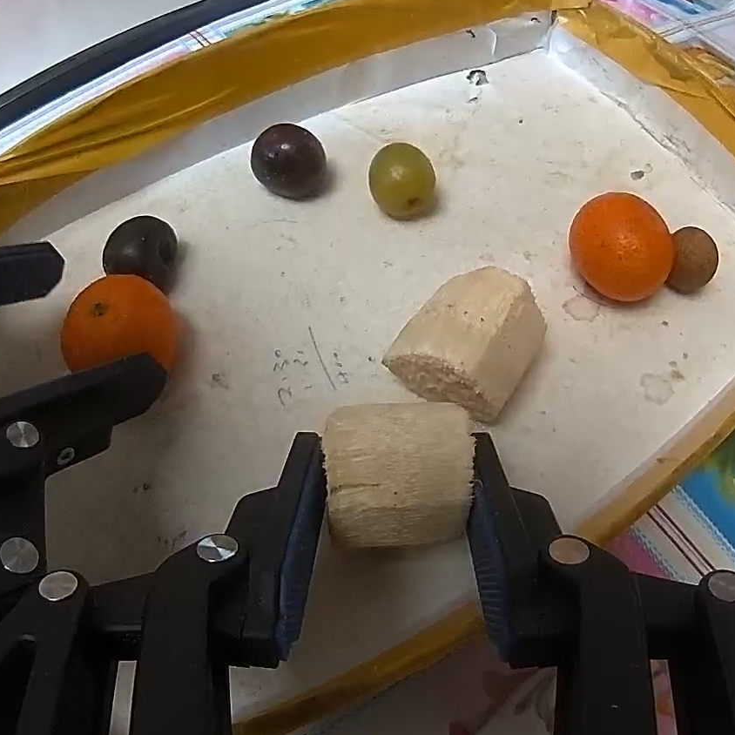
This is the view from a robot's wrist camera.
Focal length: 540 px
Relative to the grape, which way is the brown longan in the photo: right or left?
Right

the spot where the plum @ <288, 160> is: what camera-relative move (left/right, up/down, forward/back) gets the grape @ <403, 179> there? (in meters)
0.039 metres to the left, 0.008 metres up and 0.003 metres forward

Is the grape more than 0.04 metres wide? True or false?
False

